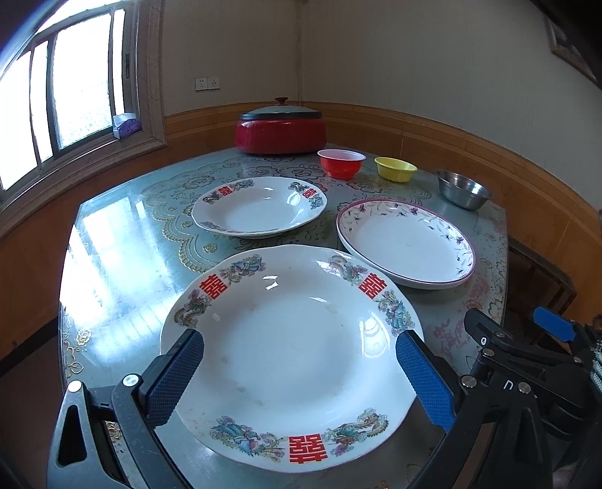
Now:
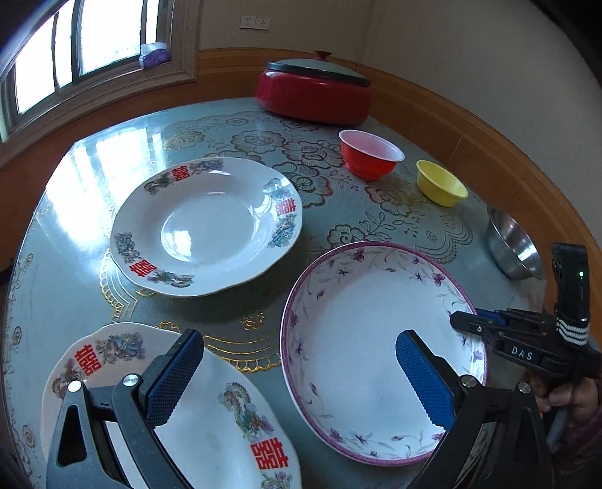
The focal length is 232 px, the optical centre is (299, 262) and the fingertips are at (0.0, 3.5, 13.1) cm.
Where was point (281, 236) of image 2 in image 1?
[316, 203]
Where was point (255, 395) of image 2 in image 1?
[348, 257]
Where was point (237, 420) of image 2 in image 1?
[343, 276]
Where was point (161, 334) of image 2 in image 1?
[275, 249]
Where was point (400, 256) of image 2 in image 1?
[386, 205]
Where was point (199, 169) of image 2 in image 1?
[237, 187]
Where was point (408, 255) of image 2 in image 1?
[390, 203]
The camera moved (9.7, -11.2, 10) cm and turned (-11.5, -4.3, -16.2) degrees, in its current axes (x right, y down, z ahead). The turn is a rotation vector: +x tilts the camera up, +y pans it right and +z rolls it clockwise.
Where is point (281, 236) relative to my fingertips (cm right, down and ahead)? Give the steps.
Match in image 1: (316, 203)
Lens distortion: small
Without the rotation = (316, 203) rotated by (11.5, 4.3, 16.2) degrees = (359, 160)
Disparity in x = 359 - 281 = 78 px
Pixels from centre = 359 - 299 = 60 px
Depth = (focal length * move right - pixels from centre * move ahead) / disparity = (232 * 9.7 - 60 * 10) / 78 = (2250.4 - 600) / 78 = 1650.4 / 78 = 21.2 cm
Right of the camera = (x - centre x) * depth / focal length = (281 - 299) * 21.2 / 232 = -1.6 cm
Down from the camera = (y - centre y) * depth / focal length = (236 - 262) * 21.2 / 232 = -2.4 cm
Offset = (right, down, depth) - fingertips = (-1.6, -2.4, 21.2) - (0.0, 3.5, 13.1) = (-1.6, -5.9, 8.1) cm
Is that point where the fingertips would close? no
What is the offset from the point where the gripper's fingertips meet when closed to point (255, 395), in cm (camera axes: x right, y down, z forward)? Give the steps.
Match in image 1: (348, 257)
Lens distortion: too large to triangulate
Depth ≈ 11.9 cm
Right of the camera ≈ -2.6 cm
Down from the camera ≈ 7.9 cm
Offset = (right, down, depth) - fingertips = (-2.6, 7.9, 11.9) - (0.0, 3.5, 13.1) = (-2.6, 4.4, -1.2) cm
Is that point where the fingertips would close? no
